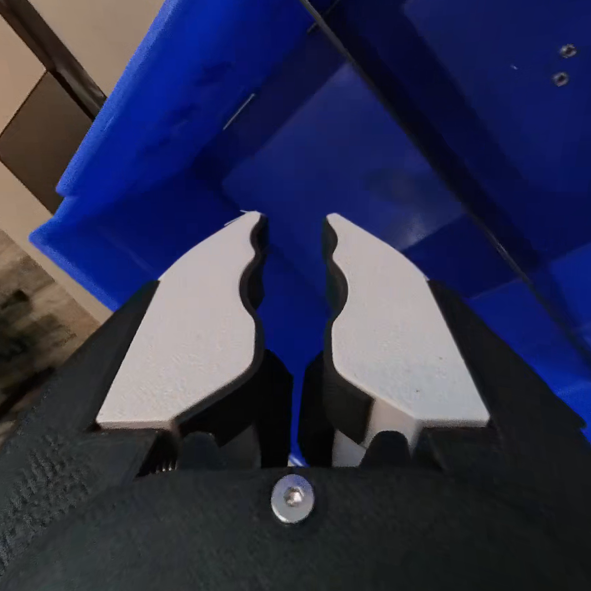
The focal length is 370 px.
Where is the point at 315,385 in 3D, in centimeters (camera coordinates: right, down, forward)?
(1.2, 5.1, 22.6)

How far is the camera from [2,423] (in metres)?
2.38

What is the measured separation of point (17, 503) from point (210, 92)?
0.15m

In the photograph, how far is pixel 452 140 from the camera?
0.18 meters

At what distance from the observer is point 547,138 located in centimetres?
16.8

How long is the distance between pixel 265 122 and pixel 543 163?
0.481ft

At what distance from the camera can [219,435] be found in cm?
7.4

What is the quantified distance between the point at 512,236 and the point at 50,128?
0.30m

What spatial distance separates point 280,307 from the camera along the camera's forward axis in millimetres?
237

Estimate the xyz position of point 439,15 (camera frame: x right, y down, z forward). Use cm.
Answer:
(6.4, -12.5, 14.7)

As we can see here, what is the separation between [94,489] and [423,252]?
8.08 inches

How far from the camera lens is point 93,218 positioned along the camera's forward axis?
0.17 metres

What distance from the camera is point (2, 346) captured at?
6.178ft

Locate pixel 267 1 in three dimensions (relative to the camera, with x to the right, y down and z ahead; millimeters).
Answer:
(-9, -101, 113)

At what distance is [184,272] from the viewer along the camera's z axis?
0.10 m

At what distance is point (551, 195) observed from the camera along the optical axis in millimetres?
184

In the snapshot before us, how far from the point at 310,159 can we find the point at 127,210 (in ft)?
0.34

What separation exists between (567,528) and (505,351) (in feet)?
0.10
